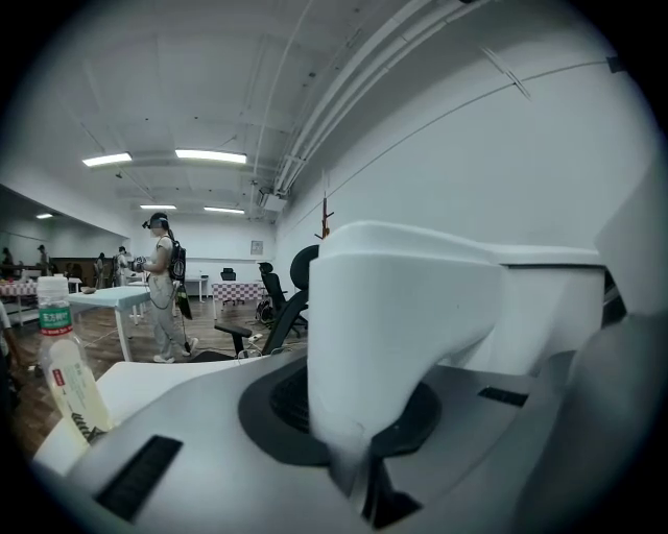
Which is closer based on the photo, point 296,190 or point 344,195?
point 344,195

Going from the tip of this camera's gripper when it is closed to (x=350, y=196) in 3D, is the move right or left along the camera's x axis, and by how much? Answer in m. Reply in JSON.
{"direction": "right", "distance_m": 0.199}

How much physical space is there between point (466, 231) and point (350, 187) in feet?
4.765

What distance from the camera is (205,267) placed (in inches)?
182.16

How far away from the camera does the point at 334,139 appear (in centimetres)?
218.1

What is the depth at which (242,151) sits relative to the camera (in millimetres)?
2725

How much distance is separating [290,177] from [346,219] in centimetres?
172.1

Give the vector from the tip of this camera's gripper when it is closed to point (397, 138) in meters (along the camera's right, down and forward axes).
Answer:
(0.593, -1.295, 1.066)

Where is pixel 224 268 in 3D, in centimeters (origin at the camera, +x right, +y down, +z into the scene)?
(-362.1, -2.5, 467.8)

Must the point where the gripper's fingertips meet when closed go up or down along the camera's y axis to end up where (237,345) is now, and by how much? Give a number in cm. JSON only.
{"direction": "down", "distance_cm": 42.7}

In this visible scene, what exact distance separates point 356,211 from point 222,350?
8.044 ft

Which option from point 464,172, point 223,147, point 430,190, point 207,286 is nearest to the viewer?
point 464,172

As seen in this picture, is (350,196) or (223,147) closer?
(350,196)

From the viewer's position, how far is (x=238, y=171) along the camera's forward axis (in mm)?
3262

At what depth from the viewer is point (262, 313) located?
9.358 ft

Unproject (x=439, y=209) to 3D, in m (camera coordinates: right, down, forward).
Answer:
(0.736, -0.417, 0.932)

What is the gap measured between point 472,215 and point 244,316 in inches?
163.87

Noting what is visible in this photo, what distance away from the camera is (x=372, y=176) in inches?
59.25

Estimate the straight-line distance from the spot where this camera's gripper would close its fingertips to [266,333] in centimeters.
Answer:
275.3

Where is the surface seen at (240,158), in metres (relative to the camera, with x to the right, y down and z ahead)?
(-1.533, -1.847, 2.069)

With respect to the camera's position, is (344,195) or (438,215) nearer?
(438,215)

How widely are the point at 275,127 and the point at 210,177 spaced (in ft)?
8.245

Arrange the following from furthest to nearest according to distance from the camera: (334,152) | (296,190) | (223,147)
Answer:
(296,190) → (223,147) → (334,152)

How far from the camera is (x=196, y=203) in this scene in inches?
162.63

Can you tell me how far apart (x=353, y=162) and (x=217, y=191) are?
475.2 cm

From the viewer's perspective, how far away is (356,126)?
1687mm

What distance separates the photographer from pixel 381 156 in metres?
1.371
